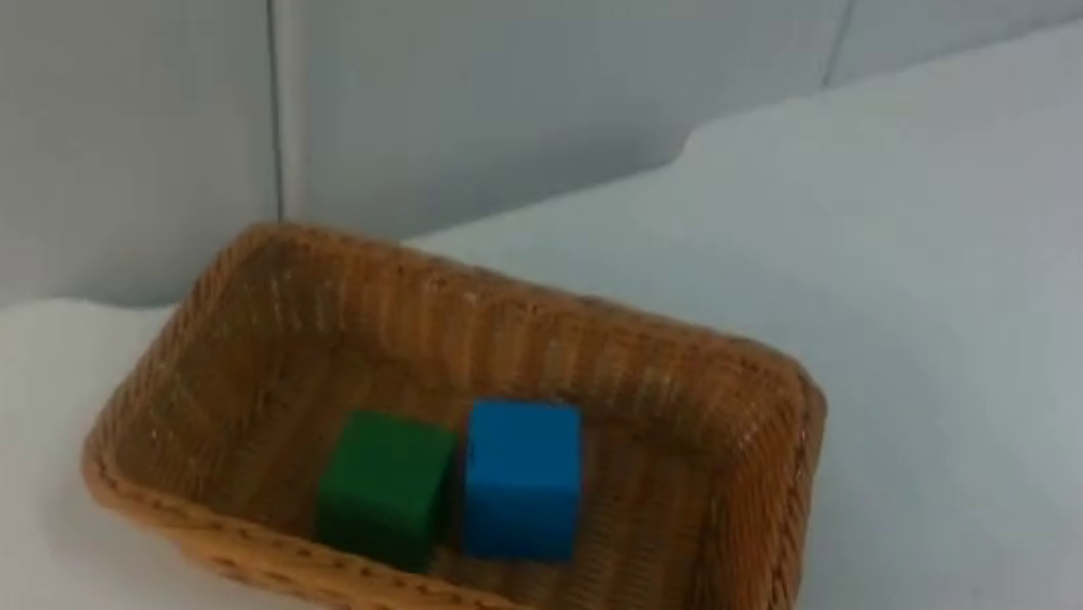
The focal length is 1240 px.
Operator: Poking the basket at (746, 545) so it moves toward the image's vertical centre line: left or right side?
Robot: Right
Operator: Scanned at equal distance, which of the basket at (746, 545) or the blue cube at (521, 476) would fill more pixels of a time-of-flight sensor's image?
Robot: The basket
